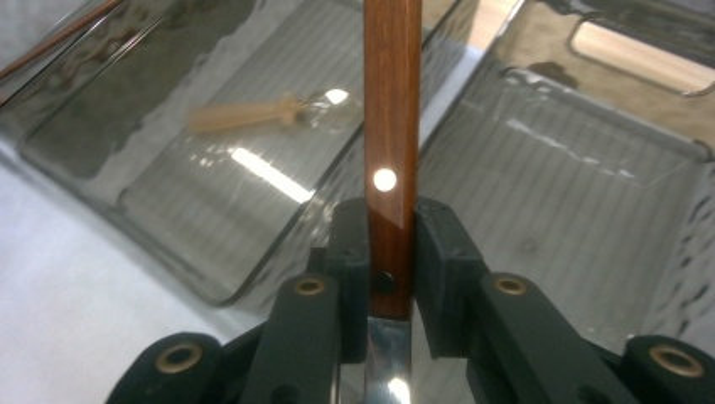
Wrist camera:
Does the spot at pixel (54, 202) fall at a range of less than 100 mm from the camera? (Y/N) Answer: N.
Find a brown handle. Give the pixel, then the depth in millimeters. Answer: (392, 127), 81 mm
